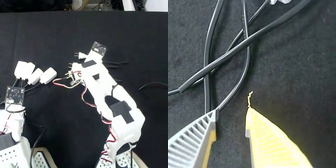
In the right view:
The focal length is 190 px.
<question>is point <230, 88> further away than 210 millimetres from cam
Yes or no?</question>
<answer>No</answer>
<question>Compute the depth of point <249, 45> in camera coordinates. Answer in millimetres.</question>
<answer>Roughly 153 millimetres</answer>
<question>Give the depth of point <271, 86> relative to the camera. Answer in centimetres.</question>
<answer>Roughly 14.8 centimetres</answer>
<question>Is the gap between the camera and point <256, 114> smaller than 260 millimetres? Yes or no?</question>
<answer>Yes</answer>
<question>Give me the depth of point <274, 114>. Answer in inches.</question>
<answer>Roughly 5.7 inches</answer>
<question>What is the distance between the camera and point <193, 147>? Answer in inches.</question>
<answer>Roughly 3.5 inches</answer>
